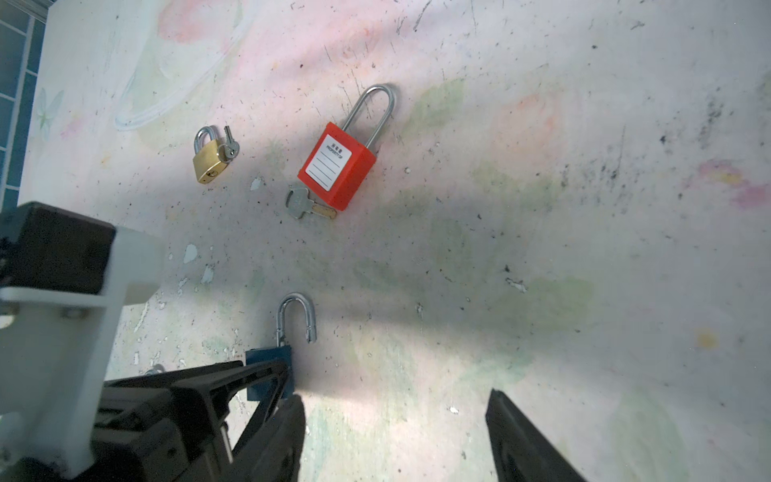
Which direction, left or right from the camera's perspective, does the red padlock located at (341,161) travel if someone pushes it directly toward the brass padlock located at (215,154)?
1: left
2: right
1
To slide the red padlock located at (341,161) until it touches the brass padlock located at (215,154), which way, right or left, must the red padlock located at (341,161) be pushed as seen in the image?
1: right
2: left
2
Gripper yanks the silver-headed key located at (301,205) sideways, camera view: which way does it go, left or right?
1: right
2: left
1
